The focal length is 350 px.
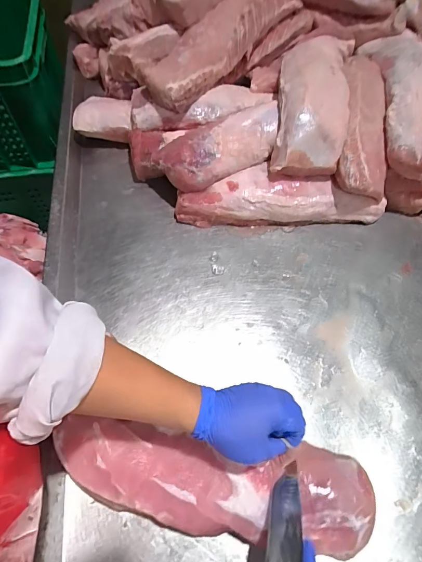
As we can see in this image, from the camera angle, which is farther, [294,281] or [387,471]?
[294,281]

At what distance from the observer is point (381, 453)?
0.48 metres

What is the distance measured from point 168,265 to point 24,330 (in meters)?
0.38

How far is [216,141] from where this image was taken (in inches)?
26.25

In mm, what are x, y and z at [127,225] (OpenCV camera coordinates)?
(-171, -114, 707)

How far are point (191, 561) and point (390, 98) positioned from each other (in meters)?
0.84

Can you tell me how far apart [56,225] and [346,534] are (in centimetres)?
65.5

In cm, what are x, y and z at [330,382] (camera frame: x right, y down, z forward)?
(18.7, 15.8, 54.1)

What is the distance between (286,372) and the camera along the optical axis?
1.793ft

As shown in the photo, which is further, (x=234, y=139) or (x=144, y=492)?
(x=234, y=139)

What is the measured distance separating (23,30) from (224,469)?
3.662ft

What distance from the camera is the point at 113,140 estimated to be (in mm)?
814

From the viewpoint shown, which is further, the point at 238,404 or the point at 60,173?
the point at 60,173

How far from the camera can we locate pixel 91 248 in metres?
0.66

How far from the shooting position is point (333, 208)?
69.2 cm

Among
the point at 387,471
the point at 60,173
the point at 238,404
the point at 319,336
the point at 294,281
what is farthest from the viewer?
the point at 60,173

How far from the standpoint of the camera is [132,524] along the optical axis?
0.43m

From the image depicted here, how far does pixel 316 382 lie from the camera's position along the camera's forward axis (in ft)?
1.78

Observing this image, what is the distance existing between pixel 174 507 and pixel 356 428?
277mm

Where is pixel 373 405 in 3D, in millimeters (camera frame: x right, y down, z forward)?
(244, 187, 522)

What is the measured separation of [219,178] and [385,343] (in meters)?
0.43

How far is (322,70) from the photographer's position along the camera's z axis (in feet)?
2.24

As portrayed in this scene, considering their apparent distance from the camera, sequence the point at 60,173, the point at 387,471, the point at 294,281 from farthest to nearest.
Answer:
the point at 60,173, the point at 294,281, the point at 387,471
